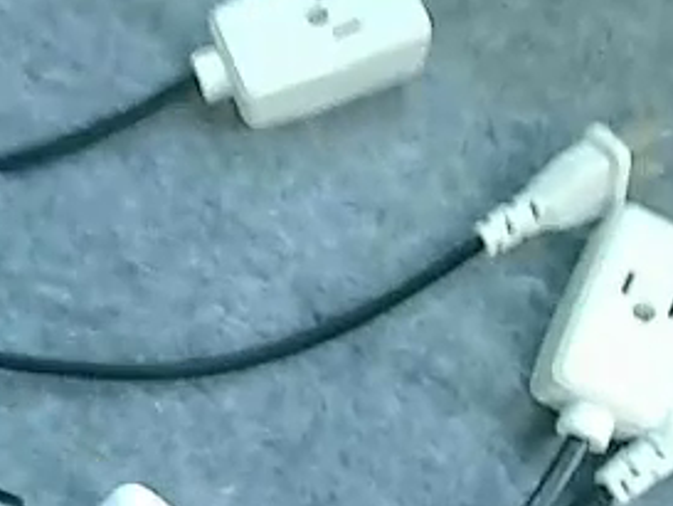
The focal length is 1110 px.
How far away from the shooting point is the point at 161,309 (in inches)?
10.32

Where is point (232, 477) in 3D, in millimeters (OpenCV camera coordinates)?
(-23, 51, 249)

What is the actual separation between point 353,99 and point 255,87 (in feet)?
0.11

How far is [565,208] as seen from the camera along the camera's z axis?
277 mm

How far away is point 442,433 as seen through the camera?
26.2cm

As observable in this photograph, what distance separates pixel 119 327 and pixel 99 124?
0.05 meters

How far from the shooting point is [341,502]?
251 millimetres

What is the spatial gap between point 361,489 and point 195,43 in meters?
0.12

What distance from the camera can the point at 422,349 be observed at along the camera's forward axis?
0.884 ft

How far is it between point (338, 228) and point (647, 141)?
85 mm

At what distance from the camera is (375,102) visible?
0.29 metres

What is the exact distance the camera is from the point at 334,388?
0.859 feet

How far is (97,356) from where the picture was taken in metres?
0.26

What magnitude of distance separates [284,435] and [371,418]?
0.069 ft

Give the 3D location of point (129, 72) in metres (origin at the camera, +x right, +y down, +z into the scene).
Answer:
(-0.052, -0.045, 0.285)

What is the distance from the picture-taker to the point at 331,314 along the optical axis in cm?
26.9

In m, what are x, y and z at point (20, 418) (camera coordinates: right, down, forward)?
(-0.072, 0.037, 0.247)

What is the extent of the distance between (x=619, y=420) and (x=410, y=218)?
0.231ft
